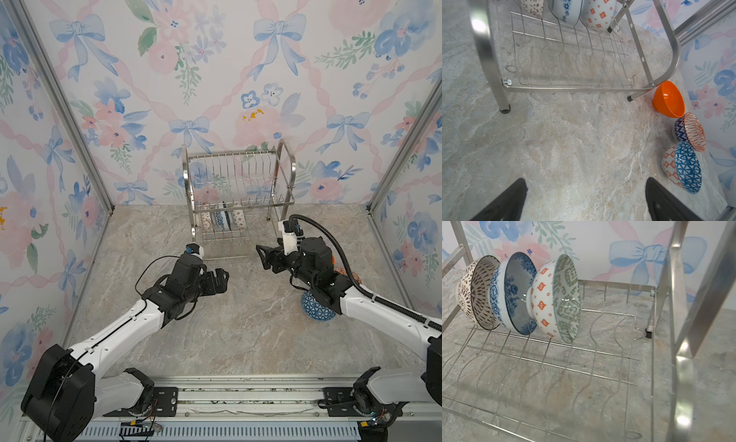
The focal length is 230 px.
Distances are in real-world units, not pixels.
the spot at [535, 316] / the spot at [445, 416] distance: 0.20 m
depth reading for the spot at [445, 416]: 0.31 m
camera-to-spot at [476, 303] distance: 0.32 m
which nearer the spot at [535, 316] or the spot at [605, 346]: the spot at [535, 316]
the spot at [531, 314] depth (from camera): 0.33 m
